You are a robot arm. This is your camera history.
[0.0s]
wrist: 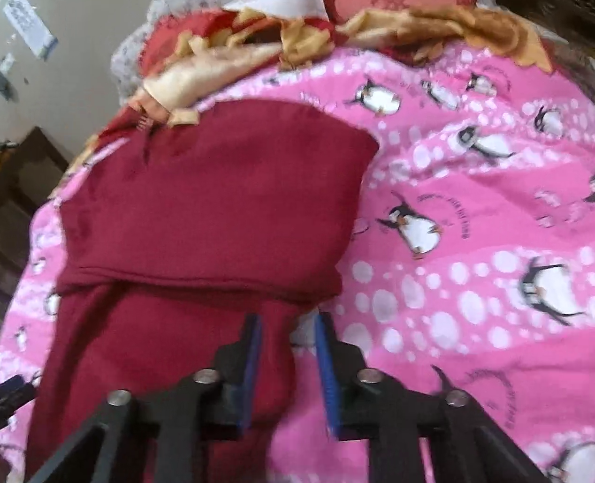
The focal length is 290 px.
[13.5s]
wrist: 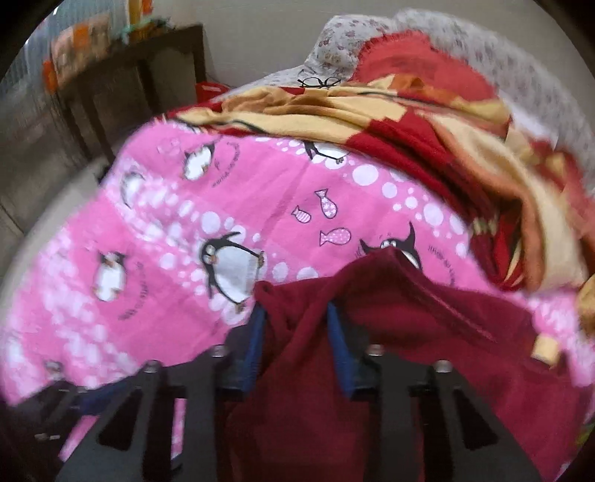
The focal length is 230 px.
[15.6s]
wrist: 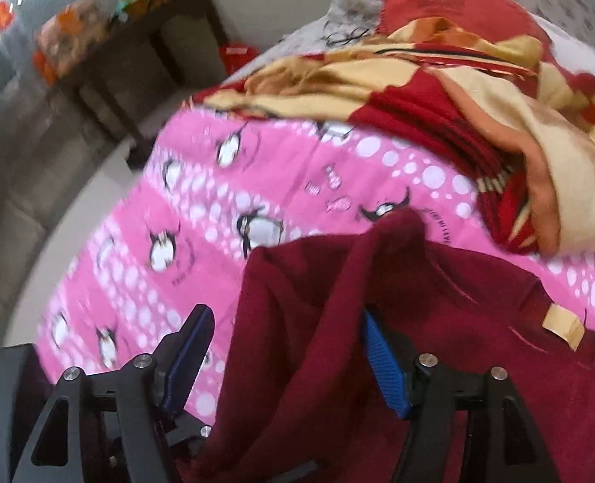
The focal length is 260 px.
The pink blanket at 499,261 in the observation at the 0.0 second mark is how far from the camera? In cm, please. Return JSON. {"estimate_cm": 15.8}
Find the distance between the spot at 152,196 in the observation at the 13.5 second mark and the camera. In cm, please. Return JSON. {"estimate_cm": 18.4}
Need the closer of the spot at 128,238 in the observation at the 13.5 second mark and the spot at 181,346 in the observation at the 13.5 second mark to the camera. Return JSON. {"estimate": "spot at 181,346 in the observation at the 13.5 second mark"}
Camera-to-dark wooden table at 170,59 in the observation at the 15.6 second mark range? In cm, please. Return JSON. {"estimate_cm": 160.2}
